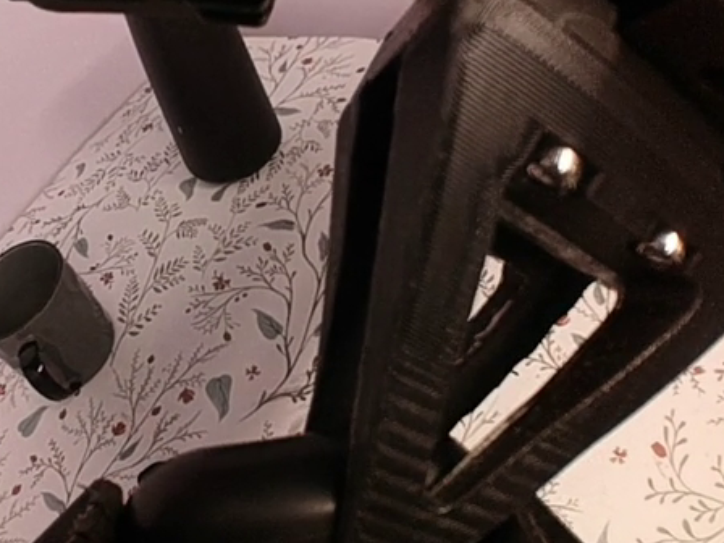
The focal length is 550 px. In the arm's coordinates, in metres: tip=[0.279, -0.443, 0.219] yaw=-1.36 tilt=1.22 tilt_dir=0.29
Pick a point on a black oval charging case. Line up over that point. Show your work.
Black oval charging case: pixel (230, 530)
Going straight down, the gripper lands at: (305, 511)
Error right in the picture ≈ -0.007 m
Error up in the picture ≈ -0.009 m
Picture right, in the arm's axes = (cos(yaw), sin(yaw)) = (cos(-1.36), sin(-1.36)) = (0.209, -0.978)
Picture up, in the arm's axes = (-sin(yaw), cos(yaw)) = (0.978, 0.209)
Move = error right × picture right + error up × picture up = -0.007 × (0.209, -0.978) + (-0.009) × (0.978, 0.209) = (-0.010, 0.005) m
Target = tip + move = (0.279, -0.443) + (-0.010, 0.005) = (0.269, -0.438) m
Distance to move = √((-0.010)² + 0.005²) = 0.011 m
Lined up before the move (within 0.02 m)? 0.011 < 0.02, so yes
